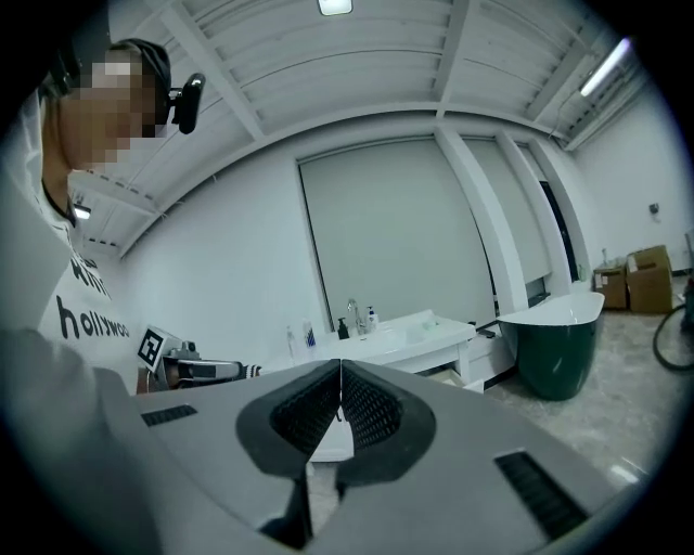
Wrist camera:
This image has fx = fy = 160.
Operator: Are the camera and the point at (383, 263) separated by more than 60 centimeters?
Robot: yes
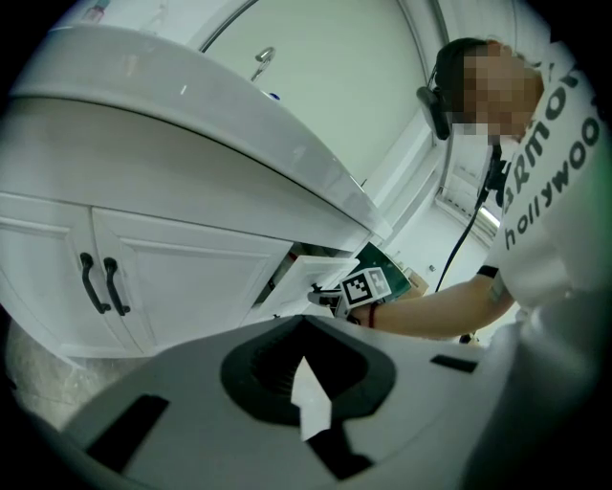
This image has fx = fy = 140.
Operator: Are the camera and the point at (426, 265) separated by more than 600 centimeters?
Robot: no
